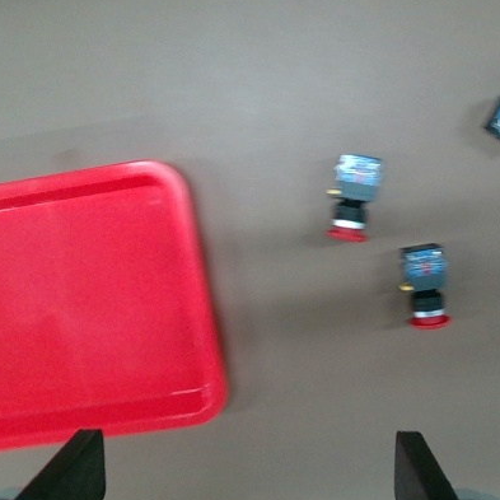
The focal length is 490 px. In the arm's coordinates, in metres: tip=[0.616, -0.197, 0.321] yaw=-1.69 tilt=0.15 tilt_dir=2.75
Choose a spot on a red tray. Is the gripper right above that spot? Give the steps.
Red tray: pixel (42, 312)
Going straight down, the gripper lands at: (284, 243)
Offset right in the picture ≈ -0.247 m
Offset up in the picture ≈ -0.066 m
Picture right, in the arm's axes = (cos(yaw), sin(yaw)) = (cos(-1.69), sin(-1.69)) = (-0.119, -0.993)
Picture up, in the arm's axes = (-sin(yaw), cos(yaw)) = (0.993, -0.119)
Move = offset right * picture right + offset up * picture up = -0.247 * (-0.119, -0.993) + (-0.066) * (0.993, -0.119) = (-0.036, 0.253) m
New position = tip + move = (0.616, -0.197) + (-0.036, 0.253) = (0.580, 0.056) m
Length of the move = sqrt((-0.036)^2 + 0.253^2) = 0.256 m
Lined up (within 0.02 m)? 0.256 >= 0.02, so no
